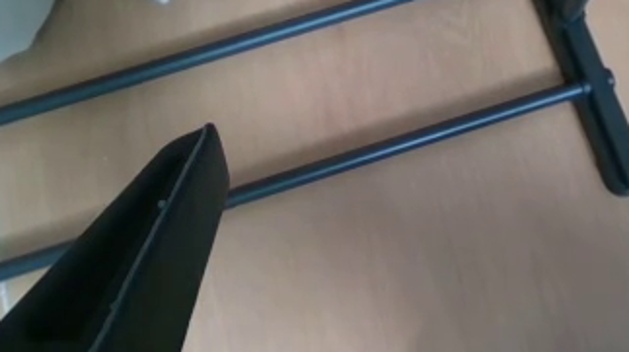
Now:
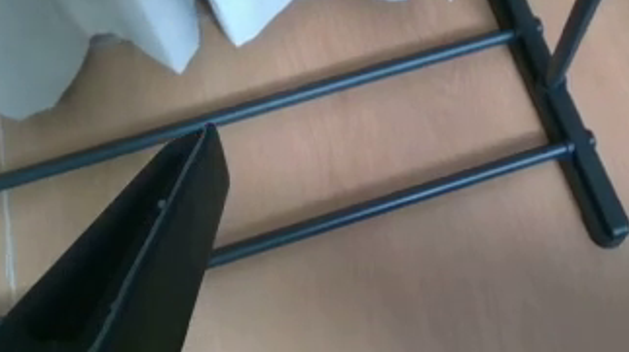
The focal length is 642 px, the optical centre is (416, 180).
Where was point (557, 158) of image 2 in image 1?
[573, 99]
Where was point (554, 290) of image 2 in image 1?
[564, 241]
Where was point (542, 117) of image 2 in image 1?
[557, 53]
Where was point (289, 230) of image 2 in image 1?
[283, 177]
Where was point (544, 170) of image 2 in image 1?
[557, 111]
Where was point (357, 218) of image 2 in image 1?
[356, 164]
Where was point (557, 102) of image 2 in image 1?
[575, 37]
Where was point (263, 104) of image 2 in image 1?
[253, 37]
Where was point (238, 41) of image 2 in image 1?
out of view
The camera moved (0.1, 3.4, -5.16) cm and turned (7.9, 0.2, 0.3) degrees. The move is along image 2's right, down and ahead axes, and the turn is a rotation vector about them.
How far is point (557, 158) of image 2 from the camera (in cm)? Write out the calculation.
Same point in image 1: (573, 99)
Lens distortion: small
With the camera's turn undone = (573, 99) rotated by (-7.9, -0.2, -0.3) degrees = (569, 187)
Parallax in y = 187 - 158 = 29 px
Pixels from centre = 187 - 180 = 7 px
Depth = (focal length * move down - pixels from centre * move ahead) / parallax = (642 * 3.4 - 7 * (-5.16)) / 29 = (2182.8 - (-36.12)) / 29 = 2218.92 / 29 = 76.5 cm
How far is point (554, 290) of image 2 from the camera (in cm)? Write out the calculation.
Same point in image 1: (564, 241)
Lens distortion: small
With the camera's turn undone = (564, 241) rotated by (-7.9, -0.2, -0.3) degrees = (566, 331)
Parallax in y = 331 - 290 = 41 px
Pixels from centre = 331 - 180 = 151 px
Depth = (focal length * move down - pixels from centre * move ahead) / parallax = (642 * 3.4 - 151 * (-5.16)) / 41 = (2182.8 - (-779.16)) / 41 = 2961.96 / 41 = 72.2 cm
